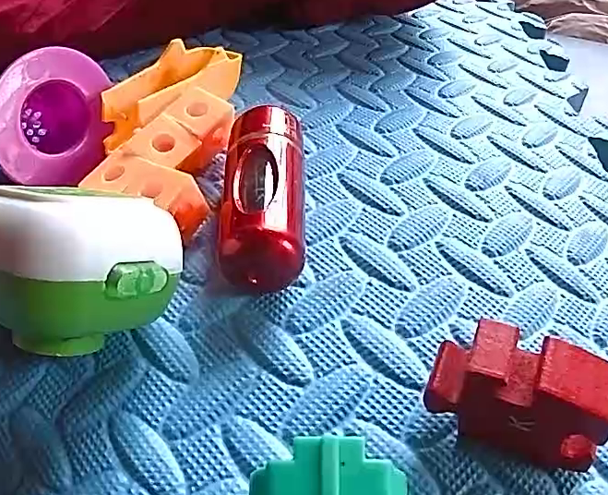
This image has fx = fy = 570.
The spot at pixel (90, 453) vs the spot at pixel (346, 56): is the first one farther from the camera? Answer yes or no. No.
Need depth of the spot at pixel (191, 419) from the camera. About 5.6 in.
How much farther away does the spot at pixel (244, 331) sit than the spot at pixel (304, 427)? About 0.9 in.
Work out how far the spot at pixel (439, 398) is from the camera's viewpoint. About 5.0 in.
